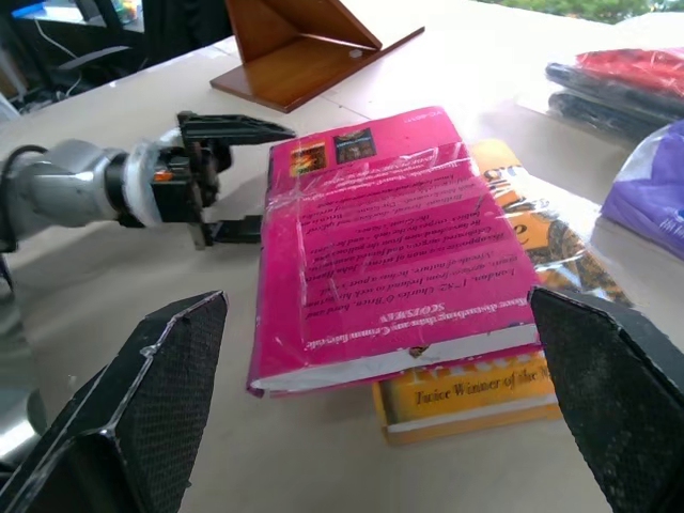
- Grasp planning: width of the book at (398, 269)?
- ~14.4 centimeters
